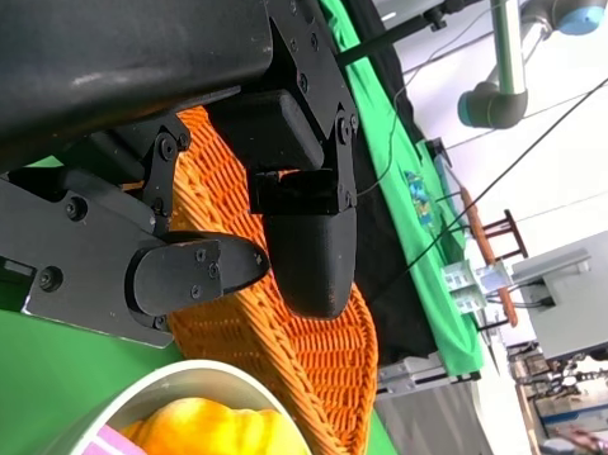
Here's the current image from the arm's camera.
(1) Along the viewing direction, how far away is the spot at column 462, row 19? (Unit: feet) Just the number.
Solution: 5.9
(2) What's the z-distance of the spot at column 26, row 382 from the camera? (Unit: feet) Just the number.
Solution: 0.8
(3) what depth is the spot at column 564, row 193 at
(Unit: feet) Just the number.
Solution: 6.5
